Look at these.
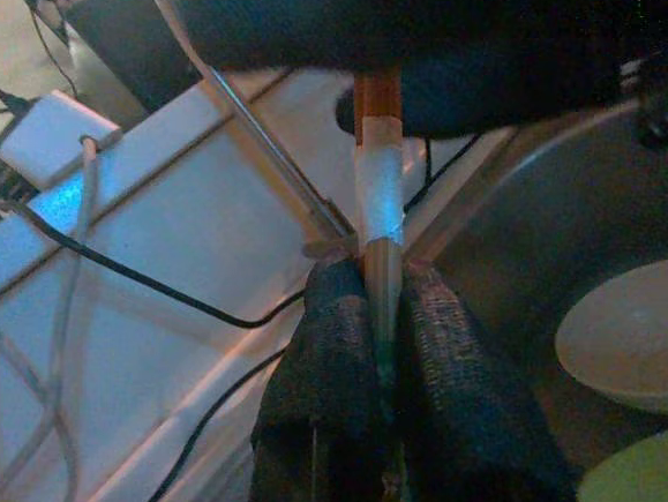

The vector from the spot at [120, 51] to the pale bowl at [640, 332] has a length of 0.525 meters.
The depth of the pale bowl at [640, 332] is 0.373 meters.
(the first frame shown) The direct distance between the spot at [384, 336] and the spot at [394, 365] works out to 0.005 meters.
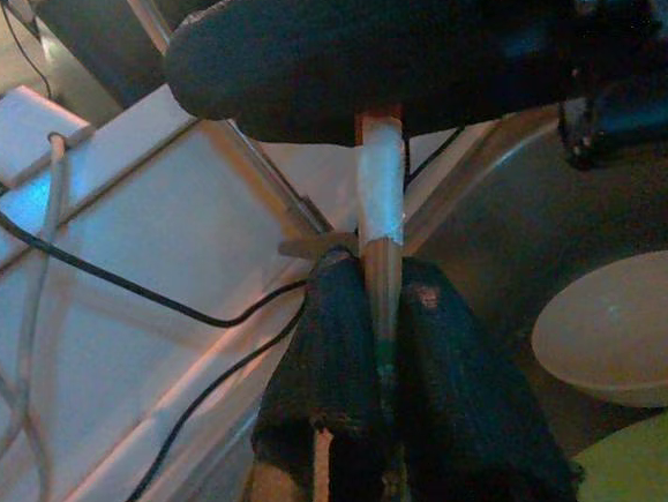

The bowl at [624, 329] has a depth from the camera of 0.370 meters.
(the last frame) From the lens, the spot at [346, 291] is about 0.077 meters away.
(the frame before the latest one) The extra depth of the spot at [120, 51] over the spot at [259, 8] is 0.375 meters.
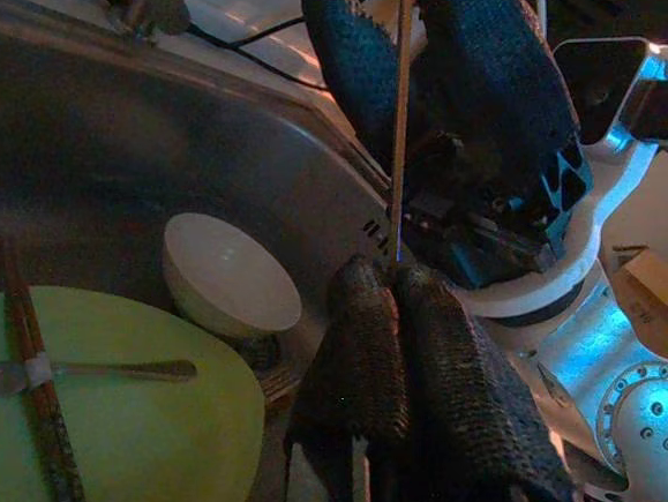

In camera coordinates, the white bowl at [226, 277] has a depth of 0.451 meters.
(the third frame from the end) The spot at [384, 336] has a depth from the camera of 0.078 meters.
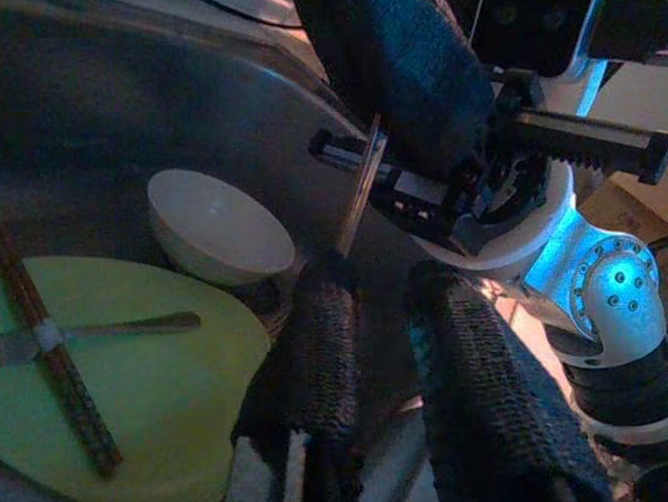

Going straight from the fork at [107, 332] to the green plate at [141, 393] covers 0.054 meters.
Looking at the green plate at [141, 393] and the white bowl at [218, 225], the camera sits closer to the green plate.
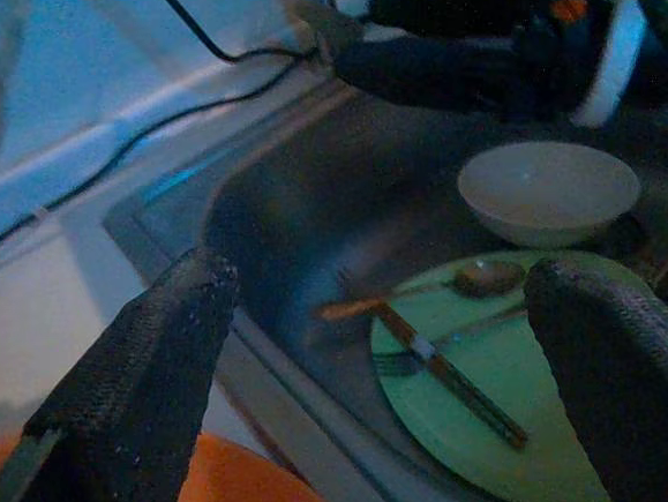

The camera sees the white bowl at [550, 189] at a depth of 0.441 meters.
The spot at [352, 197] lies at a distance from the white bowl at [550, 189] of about 0.189 meters.
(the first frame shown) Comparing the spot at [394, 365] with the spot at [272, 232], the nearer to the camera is the spot at [394, 365].
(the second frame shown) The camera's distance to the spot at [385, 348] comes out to 0.075 meters.
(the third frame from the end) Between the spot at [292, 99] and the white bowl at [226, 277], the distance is 0.221 meters.
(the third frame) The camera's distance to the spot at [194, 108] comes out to 0.453 meters.
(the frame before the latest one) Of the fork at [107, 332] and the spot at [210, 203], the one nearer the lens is the fork at [107, 332].
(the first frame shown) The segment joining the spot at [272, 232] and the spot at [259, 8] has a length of 0.393 meters.
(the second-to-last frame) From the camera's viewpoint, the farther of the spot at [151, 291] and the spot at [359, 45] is the spot at [151, 291].
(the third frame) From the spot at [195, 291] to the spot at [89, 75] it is 0.192 meters.
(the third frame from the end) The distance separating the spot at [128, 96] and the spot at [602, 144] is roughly 0.380 meters.
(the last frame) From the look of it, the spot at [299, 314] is 0.425 meters from the camera.
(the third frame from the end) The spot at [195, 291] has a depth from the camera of 0.371 meters.
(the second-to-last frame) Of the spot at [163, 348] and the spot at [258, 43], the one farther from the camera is the spot at [258, 43].
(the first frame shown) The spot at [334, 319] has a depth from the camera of 0.070 meters.
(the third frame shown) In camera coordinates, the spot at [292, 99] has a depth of 0.532 meters.
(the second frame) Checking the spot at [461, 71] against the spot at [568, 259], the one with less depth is the spot at [461, 71].
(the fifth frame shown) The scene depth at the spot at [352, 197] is 0.460 meters.
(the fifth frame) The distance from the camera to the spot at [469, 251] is 0.442 meters.
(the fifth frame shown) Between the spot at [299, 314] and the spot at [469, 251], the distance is 0.170 meters.
